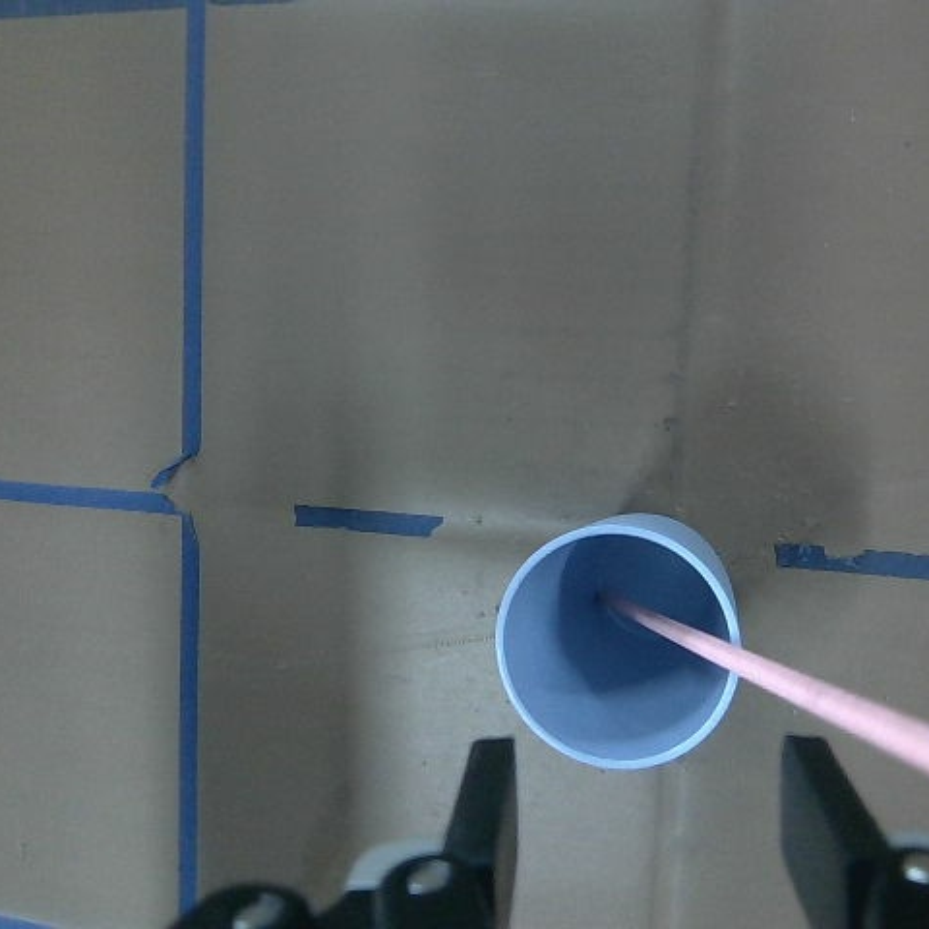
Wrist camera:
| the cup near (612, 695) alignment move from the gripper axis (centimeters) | left: 0.1 and down: 4.4 |
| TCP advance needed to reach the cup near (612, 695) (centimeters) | 17.3 |
